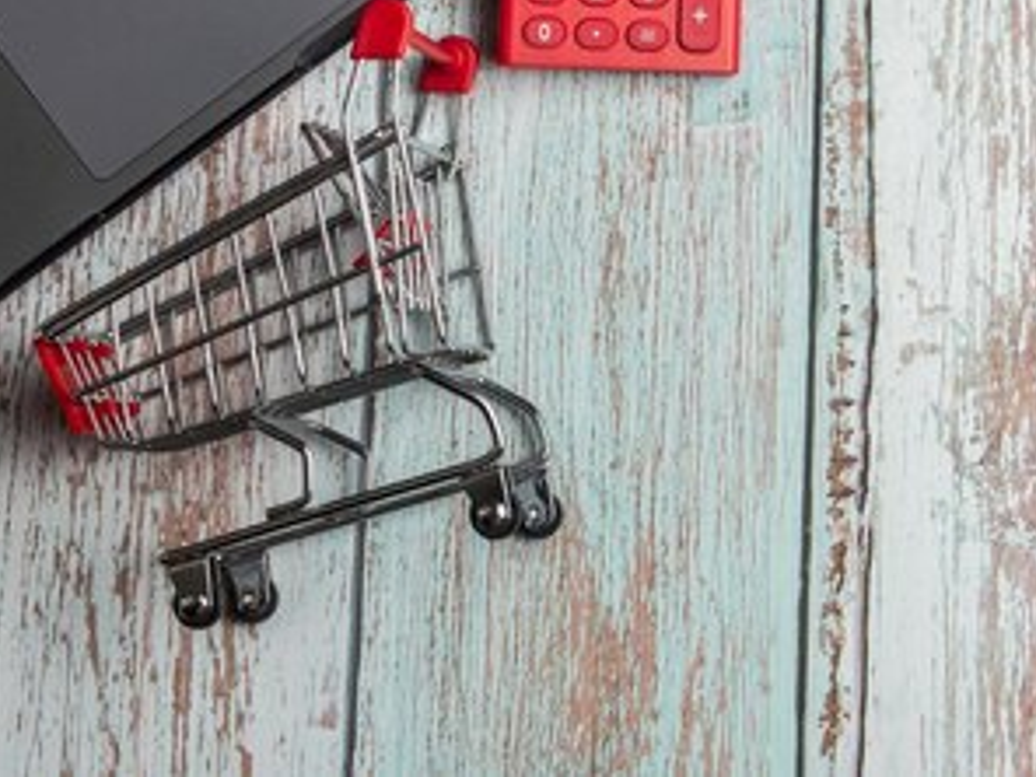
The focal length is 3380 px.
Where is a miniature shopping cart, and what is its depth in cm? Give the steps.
Pixel: (316, 327)
Endpoints: (176, 614), (477, 54)
Span in pixels = sqrt((477 - 176)**2 + (614 - 54)**2) = 636 px
Actual span ~ 15.8 cm
Distance = focal length * actual span / span in pixels = 3380 * 15.8 / 636 = 84.0 cm
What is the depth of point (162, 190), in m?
0.850
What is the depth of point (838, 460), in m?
0.854
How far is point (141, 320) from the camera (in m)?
0.834
